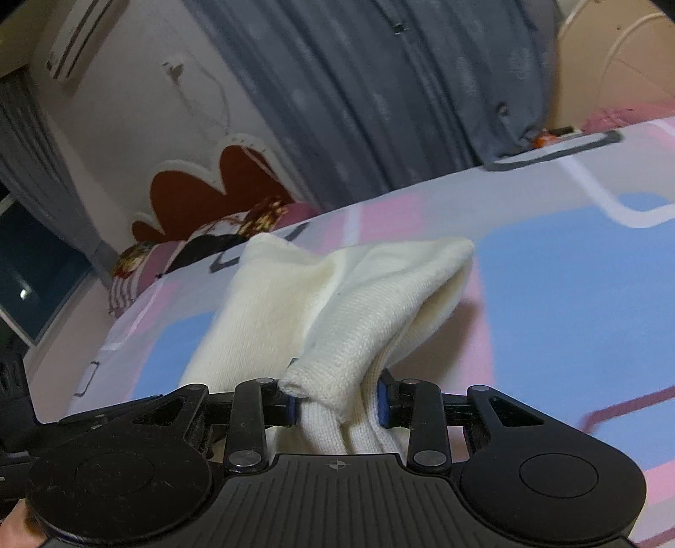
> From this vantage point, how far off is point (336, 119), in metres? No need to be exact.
1.13 metres
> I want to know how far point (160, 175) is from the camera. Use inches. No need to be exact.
60 inches
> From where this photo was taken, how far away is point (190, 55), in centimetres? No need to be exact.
105 centimetres
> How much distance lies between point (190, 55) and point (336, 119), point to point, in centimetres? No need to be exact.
83 centimetres
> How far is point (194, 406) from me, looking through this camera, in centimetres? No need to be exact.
8 centimetres
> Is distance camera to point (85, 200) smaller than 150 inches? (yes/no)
yes
